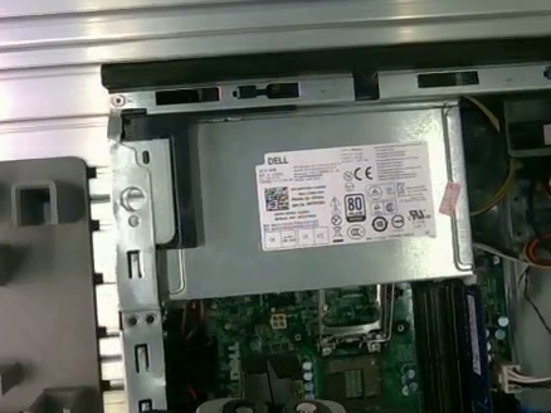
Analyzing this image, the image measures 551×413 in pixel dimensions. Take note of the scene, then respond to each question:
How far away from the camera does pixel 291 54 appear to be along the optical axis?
20.9 cm

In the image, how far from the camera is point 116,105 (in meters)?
0.205

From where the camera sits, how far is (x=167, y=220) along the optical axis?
0.204m

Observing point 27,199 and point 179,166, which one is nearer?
point 179,166

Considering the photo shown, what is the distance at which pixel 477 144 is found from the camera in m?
0.386

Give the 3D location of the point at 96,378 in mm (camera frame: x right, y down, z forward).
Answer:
(-132, 126, 362)

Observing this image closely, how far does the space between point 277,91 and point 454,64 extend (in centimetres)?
7.8

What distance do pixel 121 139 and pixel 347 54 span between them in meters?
0.101

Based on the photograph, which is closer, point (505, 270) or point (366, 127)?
point (366, 127)

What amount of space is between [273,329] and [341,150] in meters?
0.179

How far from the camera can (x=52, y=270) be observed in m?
0.358

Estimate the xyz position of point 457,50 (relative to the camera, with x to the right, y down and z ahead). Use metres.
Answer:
(0.077, -0.066, 0.216)

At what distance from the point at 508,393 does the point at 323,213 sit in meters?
0.234

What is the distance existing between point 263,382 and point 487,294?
0.285 metres

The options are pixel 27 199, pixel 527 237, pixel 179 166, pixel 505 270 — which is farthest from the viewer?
pixel 505 270

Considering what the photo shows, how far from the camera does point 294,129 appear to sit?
8.69 inches

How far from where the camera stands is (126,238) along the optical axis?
0.201 metres

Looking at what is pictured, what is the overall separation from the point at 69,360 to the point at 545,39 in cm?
35.4

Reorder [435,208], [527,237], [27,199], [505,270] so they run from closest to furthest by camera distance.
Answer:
[435,208], [27,199], [527,237], [505,270]

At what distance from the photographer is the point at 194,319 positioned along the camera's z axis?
355 mm

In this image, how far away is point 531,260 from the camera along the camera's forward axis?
36.2 centimetres

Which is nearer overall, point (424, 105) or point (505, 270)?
point (424, 105)

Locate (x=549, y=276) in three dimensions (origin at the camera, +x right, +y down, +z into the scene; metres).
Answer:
(0.207, 0.053, 0.398)
